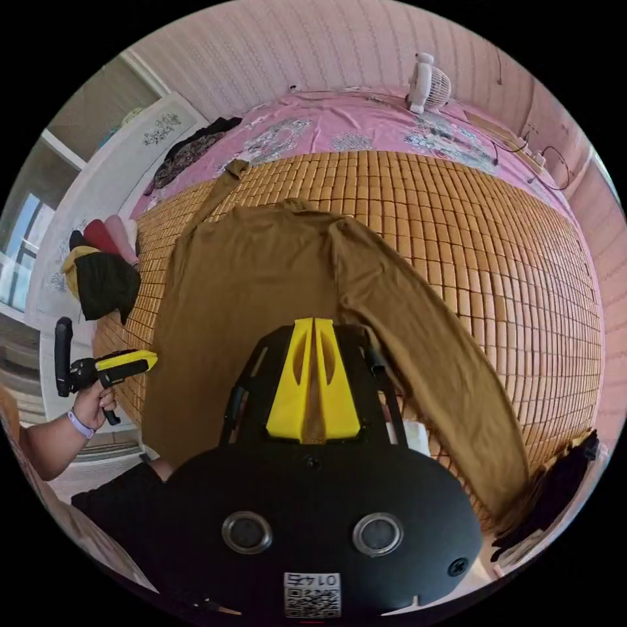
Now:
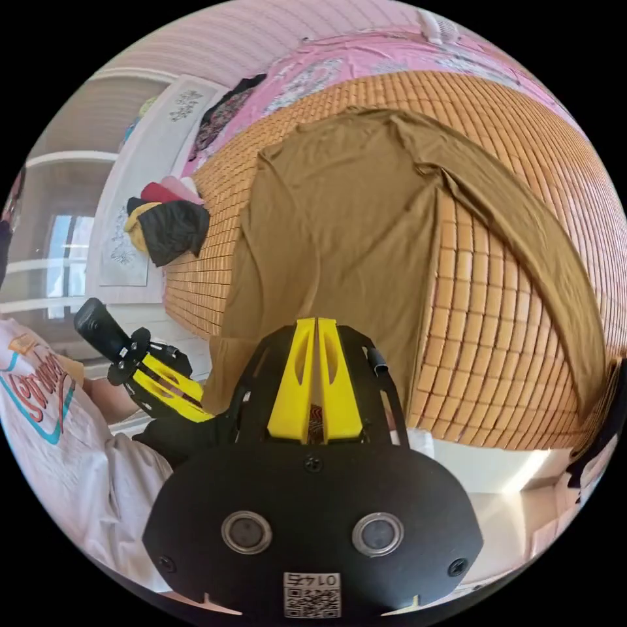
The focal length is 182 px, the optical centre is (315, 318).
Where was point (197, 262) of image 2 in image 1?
[123, 330]
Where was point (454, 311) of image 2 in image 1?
hidden
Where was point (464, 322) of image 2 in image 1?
hidden
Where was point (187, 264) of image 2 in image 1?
[114, 324]
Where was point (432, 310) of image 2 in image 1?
hidden
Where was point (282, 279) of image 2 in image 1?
[194, 397]
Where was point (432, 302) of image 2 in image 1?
hidden
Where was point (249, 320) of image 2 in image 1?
[166, 421]
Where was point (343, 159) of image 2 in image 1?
[267, 276]
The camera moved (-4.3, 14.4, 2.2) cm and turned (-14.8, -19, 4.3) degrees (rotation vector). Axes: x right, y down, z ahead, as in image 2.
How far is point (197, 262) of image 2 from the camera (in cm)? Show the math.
Same point in image 1: (123, 330)
Lens distortion: too large to triangulate
Estimated depth ≈ 53.5 cm
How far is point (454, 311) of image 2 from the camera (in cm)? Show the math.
Same point in image 1: hidden, so can't triangulate
Estimated depth ≈ 18.9 cm
